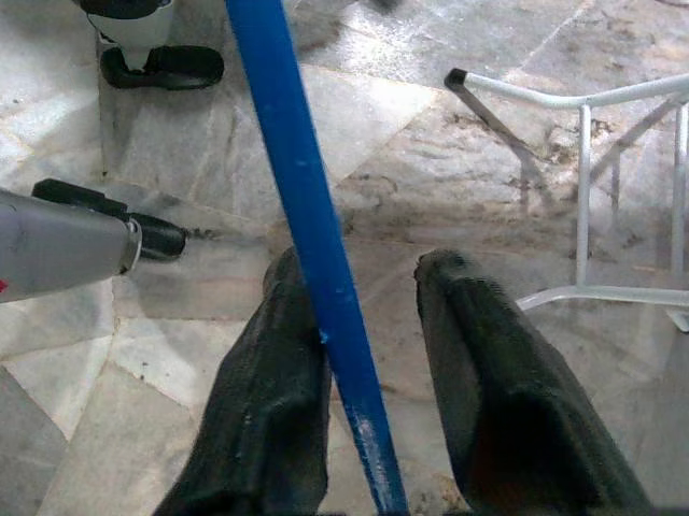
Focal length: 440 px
Operator: Where along the depth axis is the spot at pixel (113, 326), counting from the camera, in centimetres? Round it. Spell it out.
Robot: Seventy-three centimetres
Operator: Where along the depth axis is the spot at pixel (655, 56), counting from the camera, in centimetres? Round it. Spell it out.
Robot: Ninety-three centimetres
Operator: Where along the depth axis is the spot at pixel (108, 134), counting from the camera, in centimetres? Round it. Spell it out.
Robot: Seventy-two centimetres
Operator: Where along the depth axis is the spot at pixel (83, 498), counting from the camera, in centimetres? Round it. Spell it out.
Robot: Seventy-three centimetres
Operator: Where along the depth axis is the spot at pixel (568, 53), counting from the camera, in centimetres? Round it. Spell it out.
Robot: Eighty-eight centimetres
